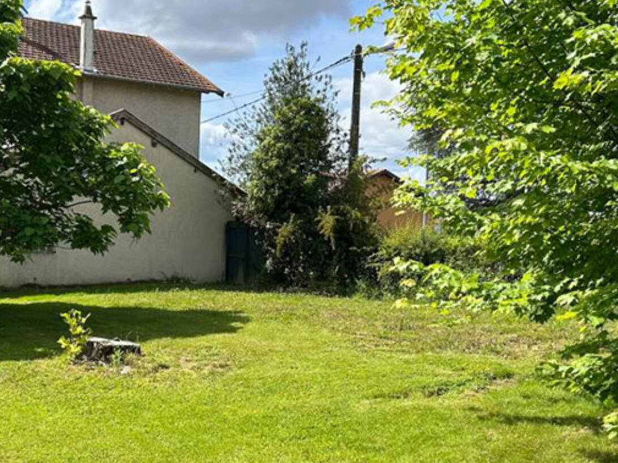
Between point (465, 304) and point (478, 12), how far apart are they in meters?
2.01

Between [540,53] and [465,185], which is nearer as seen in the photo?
[540,53]

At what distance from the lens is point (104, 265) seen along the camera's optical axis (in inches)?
707

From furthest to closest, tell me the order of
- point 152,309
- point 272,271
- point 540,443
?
point 272,271, point 152,309, point 540,443

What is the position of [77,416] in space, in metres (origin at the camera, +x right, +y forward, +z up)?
(-1.95, 5.63, -1.56)

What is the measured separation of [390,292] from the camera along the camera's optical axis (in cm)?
1616

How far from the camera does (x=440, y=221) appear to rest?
5.65m

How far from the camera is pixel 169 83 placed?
22649 mm

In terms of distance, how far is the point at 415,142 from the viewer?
80.1 ft

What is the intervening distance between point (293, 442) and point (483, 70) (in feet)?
9.69

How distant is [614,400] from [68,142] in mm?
8510

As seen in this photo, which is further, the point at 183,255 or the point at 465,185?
the point at 183,255

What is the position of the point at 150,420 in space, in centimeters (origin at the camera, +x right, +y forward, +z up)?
(-131, 561, -156)

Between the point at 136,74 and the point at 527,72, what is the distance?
1939 centimetres

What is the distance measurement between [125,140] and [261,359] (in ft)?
36.6

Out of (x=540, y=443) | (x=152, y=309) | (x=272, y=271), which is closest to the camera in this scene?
(x=540, y=443)

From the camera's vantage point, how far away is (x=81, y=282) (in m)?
17.6

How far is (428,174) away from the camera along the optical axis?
631 centimetres

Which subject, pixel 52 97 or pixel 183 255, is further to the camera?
pixel 183 255

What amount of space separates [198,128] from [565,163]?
21361 millimetres

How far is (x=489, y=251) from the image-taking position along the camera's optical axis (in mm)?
5097

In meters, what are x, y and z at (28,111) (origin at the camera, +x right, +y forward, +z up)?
(-4.28, 10.05, 1.84)

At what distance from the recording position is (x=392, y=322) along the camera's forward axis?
11872mm
